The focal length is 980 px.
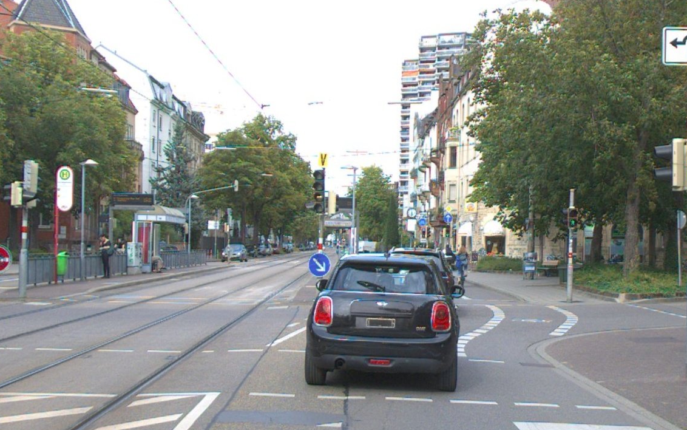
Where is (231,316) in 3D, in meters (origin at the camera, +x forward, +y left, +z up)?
(20.85, 2.34, -2.04)

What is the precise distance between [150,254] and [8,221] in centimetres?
3536

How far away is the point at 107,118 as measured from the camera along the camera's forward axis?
71902 mm

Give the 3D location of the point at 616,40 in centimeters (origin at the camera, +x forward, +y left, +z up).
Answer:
(3598, -1015, 620)

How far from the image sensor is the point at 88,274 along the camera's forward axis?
1436 inches

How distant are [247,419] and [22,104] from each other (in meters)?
57.7

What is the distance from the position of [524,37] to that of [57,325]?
18.8m

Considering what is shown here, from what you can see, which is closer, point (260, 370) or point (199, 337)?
point (260, 370)

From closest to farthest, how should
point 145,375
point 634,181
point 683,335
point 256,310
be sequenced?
point 145,375 < point 683,335 < point 256,310 < point 634,181

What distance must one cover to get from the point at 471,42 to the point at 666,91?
759 centimetres

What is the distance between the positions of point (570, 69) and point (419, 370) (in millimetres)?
23422

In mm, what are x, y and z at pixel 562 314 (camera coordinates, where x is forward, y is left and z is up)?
(23148, -5272, -2274)

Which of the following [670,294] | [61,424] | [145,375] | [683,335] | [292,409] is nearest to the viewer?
[61,424]

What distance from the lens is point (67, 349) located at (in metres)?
14.3

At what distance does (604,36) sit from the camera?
33513mm

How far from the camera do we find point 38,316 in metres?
20.2

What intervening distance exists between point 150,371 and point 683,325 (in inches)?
515

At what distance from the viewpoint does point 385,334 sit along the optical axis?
10.1m

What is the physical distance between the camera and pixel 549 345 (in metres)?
16.7

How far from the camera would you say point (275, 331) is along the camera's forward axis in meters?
16.9

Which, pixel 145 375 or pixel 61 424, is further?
pixel 145 375

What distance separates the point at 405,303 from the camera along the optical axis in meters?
10.1
